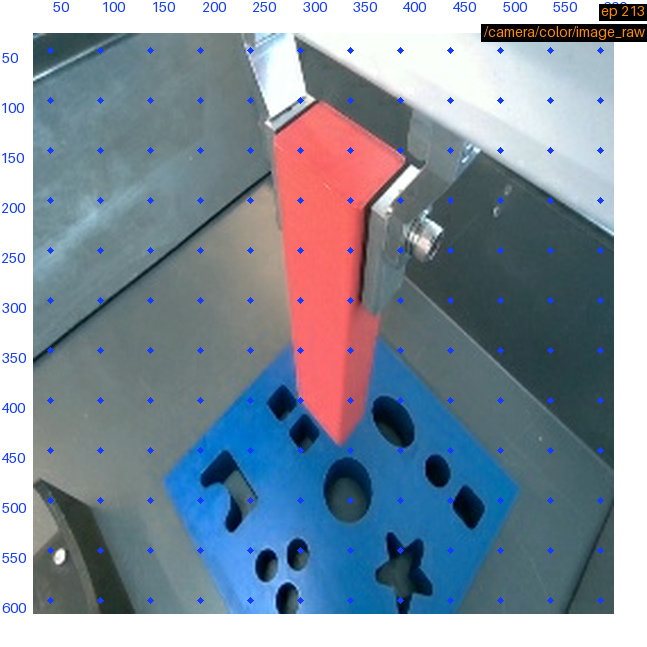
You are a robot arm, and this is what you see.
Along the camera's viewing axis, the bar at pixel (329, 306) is 0.15 metres out.
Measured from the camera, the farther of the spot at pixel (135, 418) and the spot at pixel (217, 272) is the spot at pixel (217, 272).
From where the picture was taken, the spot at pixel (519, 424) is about 0.39 metres away.
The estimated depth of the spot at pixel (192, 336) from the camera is 0.45 metres.
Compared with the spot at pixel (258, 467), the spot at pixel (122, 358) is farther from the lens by 0.11 metres.
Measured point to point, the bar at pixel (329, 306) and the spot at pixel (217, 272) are 0.38 metres apart.
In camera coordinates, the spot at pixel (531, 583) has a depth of 0.33 metres.
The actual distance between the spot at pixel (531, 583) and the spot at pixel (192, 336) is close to 0.42 metres.
